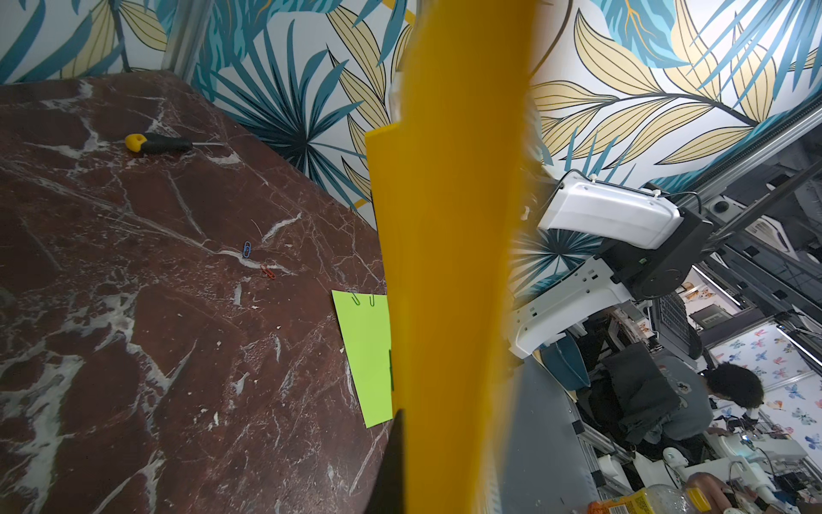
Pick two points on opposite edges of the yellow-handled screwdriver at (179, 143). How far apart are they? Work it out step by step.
True size ≈ 15.6 cm
Endpoints: (125, 143), (223, 143)
Size in pixels = 223 - 125 = 98 px
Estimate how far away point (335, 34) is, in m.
0.561
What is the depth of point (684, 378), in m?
2.069
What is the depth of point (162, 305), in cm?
32.2
